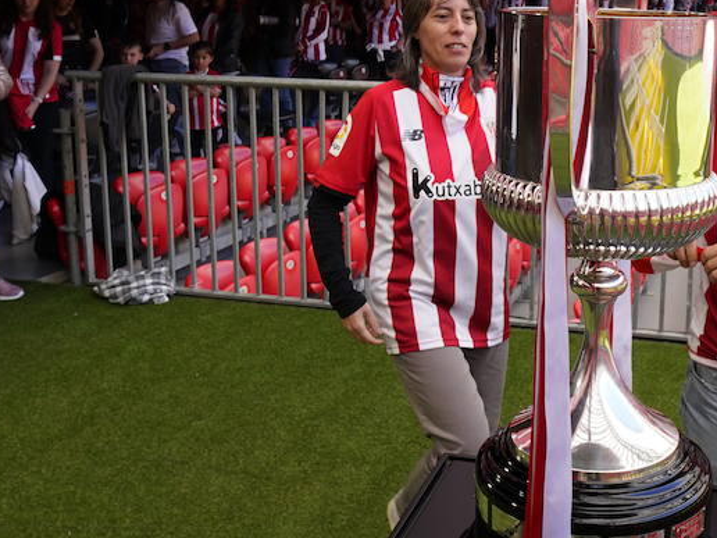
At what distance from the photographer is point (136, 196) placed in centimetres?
525

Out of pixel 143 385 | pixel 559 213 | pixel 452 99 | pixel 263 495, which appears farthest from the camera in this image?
pixel 143 385

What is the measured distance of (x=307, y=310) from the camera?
4.87 metres

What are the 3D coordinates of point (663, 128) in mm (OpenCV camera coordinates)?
(314, -143, 927)

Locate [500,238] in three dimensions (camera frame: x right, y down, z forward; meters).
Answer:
(0.34, -0.07, 2.24)

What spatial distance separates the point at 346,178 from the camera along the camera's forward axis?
7.51 ft

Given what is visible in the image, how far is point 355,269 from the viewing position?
5.43 m

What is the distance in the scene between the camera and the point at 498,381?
2.46 metres

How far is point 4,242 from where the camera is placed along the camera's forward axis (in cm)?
620

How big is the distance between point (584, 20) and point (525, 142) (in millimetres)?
176

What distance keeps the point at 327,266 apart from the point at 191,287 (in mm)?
2921

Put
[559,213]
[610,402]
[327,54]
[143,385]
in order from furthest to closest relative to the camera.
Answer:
[327,54], [143,385], [610,402], [559,213]

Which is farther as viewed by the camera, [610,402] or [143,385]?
[143,385]

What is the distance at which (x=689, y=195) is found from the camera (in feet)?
3.09

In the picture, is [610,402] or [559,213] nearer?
[559,213]

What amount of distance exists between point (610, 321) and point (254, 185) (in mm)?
3699

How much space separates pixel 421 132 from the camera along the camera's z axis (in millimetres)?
2219

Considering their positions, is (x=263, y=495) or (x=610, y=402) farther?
(x=263, y=495)

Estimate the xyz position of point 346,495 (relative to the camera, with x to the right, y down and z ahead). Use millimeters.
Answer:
(-11, 689, 3144)

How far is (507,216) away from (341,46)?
1164 cm

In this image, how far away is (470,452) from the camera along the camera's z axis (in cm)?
213

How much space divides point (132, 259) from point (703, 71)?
4.43 metres

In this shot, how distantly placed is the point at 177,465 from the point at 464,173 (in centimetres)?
169
